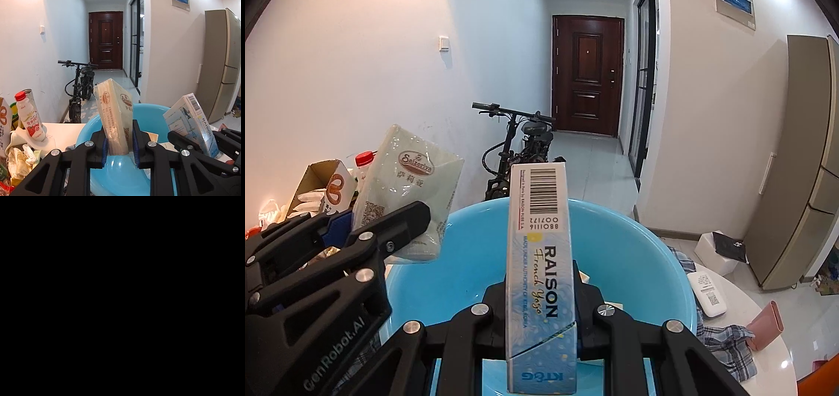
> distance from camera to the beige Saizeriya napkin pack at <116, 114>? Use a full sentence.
The camera is separated from the beige Saizeriya napkin pack at <116, 114> by 9 cm.
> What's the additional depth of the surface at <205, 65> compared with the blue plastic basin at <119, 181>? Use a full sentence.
With the blue plastic basin at <119, 181> set to zero depth, the surface at <205, 65> sits at 111 cm.
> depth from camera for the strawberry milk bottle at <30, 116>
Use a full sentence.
The strawberry milk bottle at <30, 116> has a depth from the camera of 27 cm.
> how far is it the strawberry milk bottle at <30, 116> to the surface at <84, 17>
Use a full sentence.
The surface at <84, 17> lies at a distance from the strawberry milk bottle at <30, 116> of about 334 cm.
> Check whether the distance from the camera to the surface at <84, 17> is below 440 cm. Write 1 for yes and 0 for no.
1
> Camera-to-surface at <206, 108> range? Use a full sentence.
The distance from the camera to the surface at <206, 108> is 139 cm.
